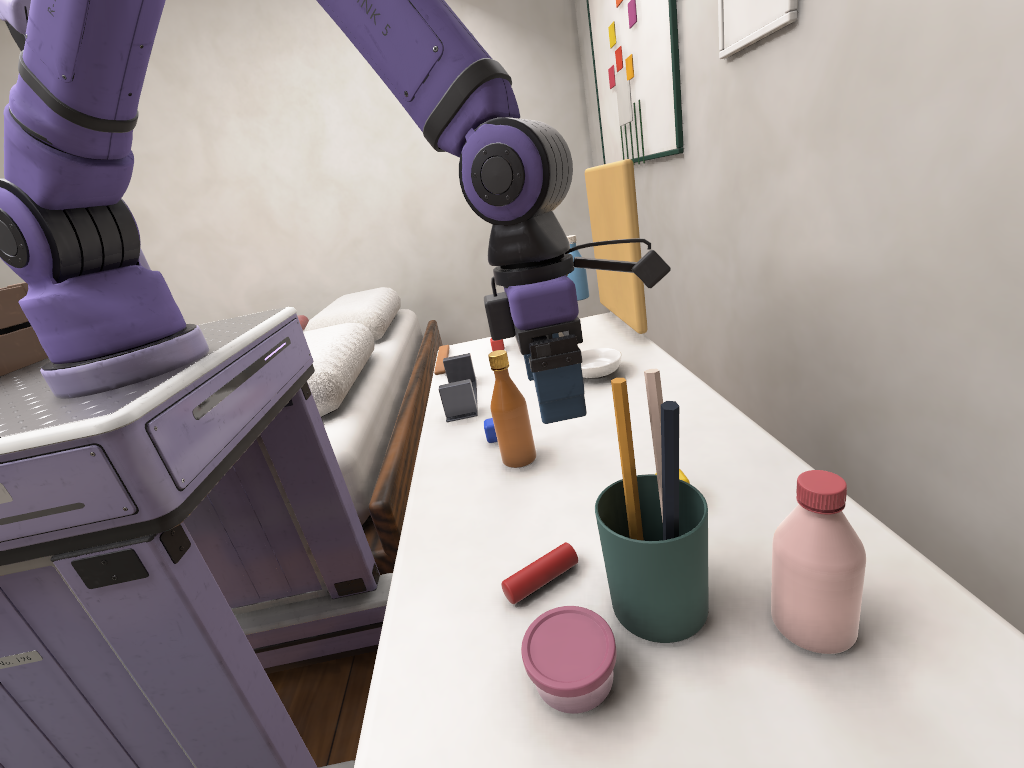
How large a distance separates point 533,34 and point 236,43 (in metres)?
1.73

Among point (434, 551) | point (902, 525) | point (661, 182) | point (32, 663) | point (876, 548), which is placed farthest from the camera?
point (661, 182)

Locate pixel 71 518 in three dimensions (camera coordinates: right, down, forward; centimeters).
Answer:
(-49.2, 15.0, 53.6)

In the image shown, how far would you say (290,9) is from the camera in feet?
9.00

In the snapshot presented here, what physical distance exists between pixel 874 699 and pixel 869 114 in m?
1.13

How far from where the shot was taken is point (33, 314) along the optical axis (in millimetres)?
593

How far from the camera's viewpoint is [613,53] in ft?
7.64

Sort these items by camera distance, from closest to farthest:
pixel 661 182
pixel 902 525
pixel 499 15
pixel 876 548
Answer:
pixel 876 548
pixel 902 525
pixel 661 182
pixel 499 15

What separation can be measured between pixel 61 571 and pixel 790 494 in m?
0.85

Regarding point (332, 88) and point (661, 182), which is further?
point (332, 88)

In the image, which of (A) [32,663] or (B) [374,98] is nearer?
(A) [32,663]

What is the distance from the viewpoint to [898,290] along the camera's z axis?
1.01 meters

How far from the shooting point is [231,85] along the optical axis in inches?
112.19

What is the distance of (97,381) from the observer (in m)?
0.61

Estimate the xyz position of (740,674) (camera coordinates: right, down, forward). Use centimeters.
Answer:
(17.5, 22.2, 36.7)

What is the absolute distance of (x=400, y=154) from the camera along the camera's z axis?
3.06 m

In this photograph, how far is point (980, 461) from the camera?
90.8 cm

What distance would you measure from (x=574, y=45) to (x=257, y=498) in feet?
10.13

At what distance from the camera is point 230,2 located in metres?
2.71

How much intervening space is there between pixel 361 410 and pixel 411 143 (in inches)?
84.14

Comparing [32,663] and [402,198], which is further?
[402,198]

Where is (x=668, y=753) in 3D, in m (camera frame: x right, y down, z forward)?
(0.107, 0.252, 0.328)

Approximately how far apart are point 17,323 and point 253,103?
102.93 inches
